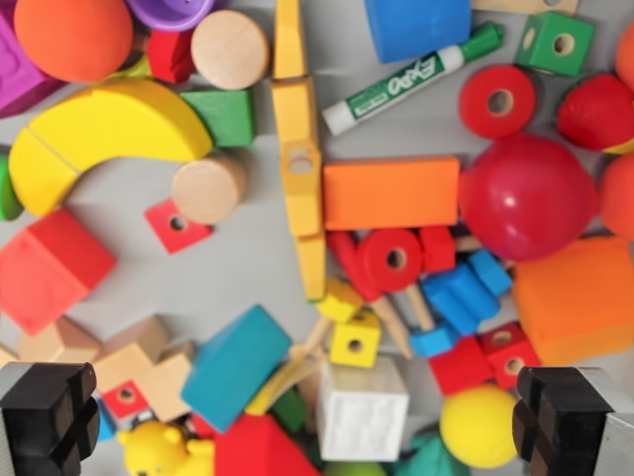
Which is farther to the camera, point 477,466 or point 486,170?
point 477,466

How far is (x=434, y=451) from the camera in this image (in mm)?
401

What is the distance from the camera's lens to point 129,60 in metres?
0.34

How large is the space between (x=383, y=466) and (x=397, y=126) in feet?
0.90

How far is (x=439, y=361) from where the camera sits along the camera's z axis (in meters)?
0.40

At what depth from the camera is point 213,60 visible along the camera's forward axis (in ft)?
1.01

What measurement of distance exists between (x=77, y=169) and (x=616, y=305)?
36.0cm

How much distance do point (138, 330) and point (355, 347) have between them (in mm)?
160

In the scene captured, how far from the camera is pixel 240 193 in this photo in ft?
1.13

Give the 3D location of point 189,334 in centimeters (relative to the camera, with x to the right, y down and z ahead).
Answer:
(-10.0, 7.6, 41.7)

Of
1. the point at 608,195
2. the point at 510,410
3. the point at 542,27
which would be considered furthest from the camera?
the point at 510,410

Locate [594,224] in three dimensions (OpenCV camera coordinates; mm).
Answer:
(202, -9, 381)

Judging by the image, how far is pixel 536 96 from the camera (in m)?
0.36

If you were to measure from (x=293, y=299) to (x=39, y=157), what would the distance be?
196 mm

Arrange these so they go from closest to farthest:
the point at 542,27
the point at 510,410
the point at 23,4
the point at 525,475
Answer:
the point at 23,4, the point at 542,27, the point at 510,410, the point at 525,475

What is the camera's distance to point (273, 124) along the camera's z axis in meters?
0.36

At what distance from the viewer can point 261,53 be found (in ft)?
1.00

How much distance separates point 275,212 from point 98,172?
0.13 m

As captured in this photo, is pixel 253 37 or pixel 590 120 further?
pixel 590 120

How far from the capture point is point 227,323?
0.41m

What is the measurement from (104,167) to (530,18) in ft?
0.98

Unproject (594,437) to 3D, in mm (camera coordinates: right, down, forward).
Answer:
(48, 34, 90)

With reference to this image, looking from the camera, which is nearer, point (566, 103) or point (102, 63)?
point (102, 63)
